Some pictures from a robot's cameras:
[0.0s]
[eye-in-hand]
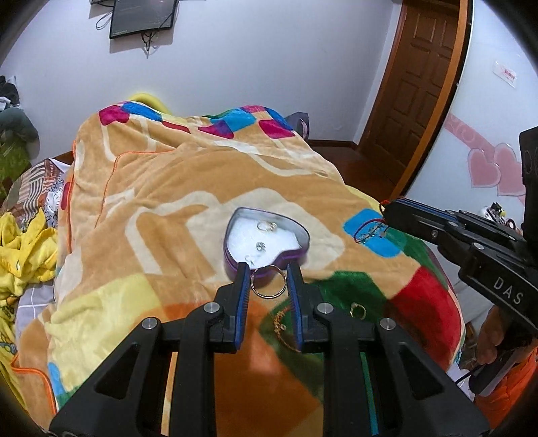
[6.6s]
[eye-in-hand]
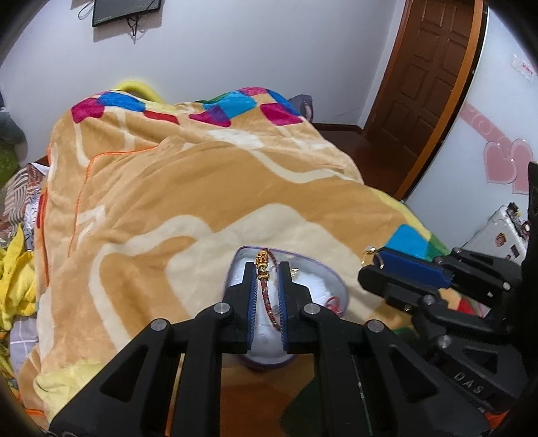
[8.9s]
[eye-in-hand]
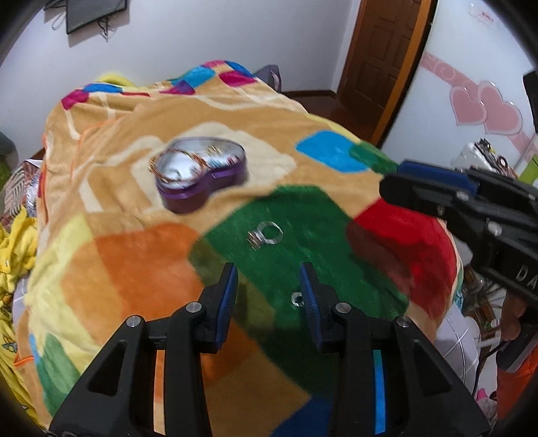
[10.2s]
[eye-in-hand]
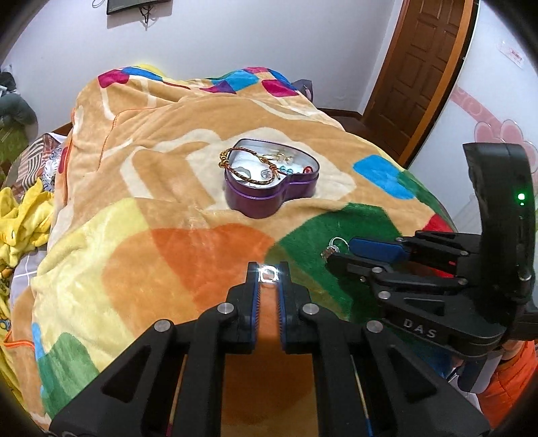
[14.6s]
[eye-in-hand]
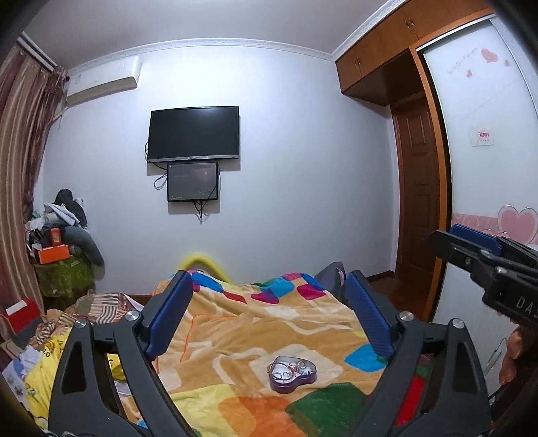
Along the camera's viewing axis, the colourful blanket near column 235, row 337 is 493 millimeters out.
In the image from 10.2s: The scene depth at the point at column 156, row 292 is 99 millimeters.
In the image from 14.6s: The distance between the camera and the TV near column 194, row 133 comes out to 1426 millimeters.
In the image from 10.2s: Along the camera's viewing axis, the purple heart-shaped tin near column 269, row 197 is 182 millimeters out.
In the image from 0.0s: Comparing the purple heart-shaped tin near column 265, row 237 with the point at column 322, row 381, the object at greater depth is the purple heart-shaped tin near column 265, row 237.
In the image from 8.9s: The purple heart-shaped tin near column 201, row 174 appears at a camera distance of 184 millimeters.
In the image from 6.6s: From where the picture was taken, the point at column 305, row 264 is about 174 millimeters away.
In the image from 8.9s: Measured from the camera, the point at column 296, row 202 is 204 millimeters away.
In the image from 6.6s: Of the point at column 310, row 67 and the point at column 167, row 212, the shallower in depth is the point at column 167, row 212.
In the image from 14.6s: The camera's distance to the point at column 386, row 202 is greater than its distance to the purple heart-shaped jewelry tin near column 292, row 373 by 1684 millimeters.
